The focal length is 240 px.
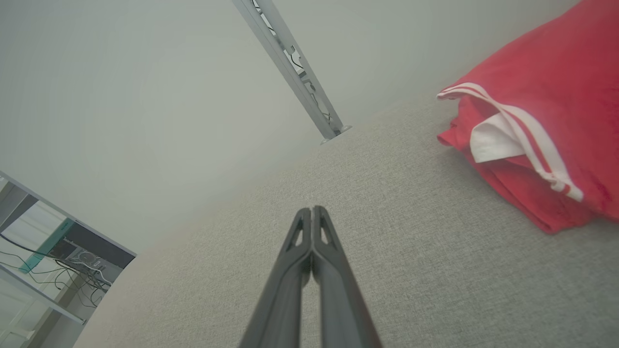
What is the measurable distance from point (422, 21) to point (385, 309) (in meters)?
0.665

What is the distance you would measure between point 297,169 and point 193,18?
0.482 meters

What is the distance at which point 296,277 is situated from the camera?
72mm

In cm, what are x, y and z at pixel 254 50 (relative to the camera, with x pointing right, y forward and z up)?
(-13.9, 60.7, 36.9)

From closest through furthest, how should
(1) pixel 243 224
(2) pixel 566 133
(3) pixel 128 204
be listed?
(2) pixel 566 133 → (1) pixel 243 224 → (3) pixel 128 204

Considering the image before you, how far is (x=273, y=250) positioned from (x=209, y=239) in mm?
185

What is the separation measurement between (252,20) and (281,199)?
48.2cm

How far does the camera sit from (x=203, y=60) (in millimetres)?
619

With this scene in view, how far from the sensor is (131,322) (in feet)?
1.298

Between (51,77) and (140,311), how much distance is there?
720mm

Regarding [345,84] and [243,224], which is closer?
[243,224]

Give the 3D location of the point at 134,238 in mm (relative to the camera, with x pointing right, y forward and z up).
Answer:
(-732, 994, -189)

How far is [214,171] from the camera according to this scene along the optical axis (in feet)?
2.669

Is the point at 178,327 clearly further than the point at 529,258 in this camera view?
Yes

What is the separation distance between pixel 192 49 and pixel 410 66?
57.2 centimetres

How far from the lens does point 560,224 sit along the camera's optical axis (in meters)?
0.148

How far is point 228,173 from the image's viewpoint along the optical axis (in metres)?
0.819

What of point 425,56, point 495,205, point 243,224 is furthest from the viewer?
point 425,56

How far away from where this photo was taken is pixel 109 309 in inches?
20.56

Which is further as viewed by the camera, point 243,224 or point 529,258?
point 243,224

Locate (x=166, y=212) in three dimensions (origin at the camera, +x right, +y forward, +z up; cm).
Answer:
(-54.6, 91.4, -7.4)

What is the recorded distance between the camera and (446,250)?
0.186 metres

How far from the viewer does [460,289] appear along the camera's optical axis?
16.5 cm
